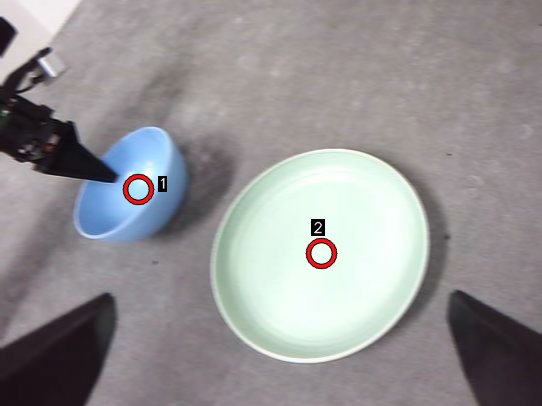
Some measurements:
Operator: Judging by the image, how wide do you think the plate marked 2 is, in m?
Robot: Maybe 0.192 m.
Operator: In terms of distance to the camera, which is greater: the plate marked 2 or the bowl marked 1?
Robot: The bowl is farther.
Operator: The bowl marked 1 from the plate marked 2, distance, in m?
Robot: It comes to 0.241 m.
